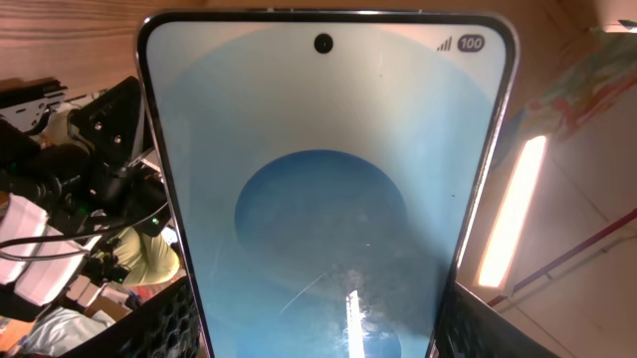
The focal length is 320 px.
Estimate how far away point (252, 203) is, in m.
0.076
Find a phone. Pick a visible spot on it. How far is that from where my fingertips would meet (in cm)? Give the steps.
Where the fingertips would meet: pixel (316, 294), depth ≈ 9.5 cm
Phone: pixel (325, 109), depth ≈ 6.6 cm
Ahead = object depth - fingertip depth = 6.6 - 9.5 = -2.9 cm
Right of the fingertips ≈ 0.2 cm
Down from the fingertips ≈ -4.8 cm
Total distance = √(ahead² + right² + down²) = √((-2.9)² + 0.2² + (-4.8)²) = 5.6 cm
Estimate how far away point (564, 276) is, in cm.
174.7
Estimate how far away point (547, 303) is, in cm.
181.9
